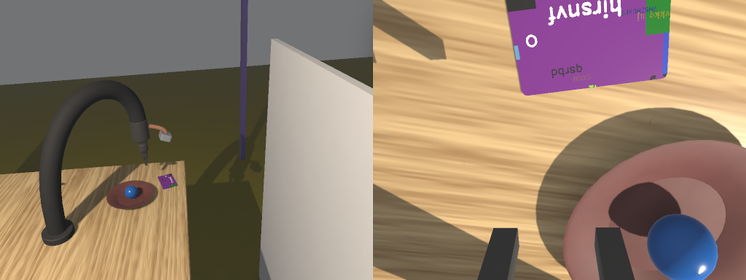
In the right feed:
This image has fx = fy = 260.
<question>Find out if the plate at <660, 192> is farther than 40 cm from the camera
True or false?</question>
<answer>False.</answer>
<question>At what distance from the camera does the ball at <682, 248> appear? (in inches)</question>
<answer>6.2 in.</answer>
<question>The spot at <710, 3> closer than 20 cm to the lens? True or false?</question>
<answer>True.</answer>
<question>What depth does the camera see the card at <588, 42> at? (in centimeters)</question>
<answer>14.6 cm.</answer>
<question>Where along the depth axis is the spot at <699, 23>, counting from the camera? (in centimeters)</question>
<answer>14.5 cm.</answer>
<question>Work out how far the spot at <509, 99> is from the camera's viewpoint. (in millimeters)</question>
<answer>157 mm.</answer>
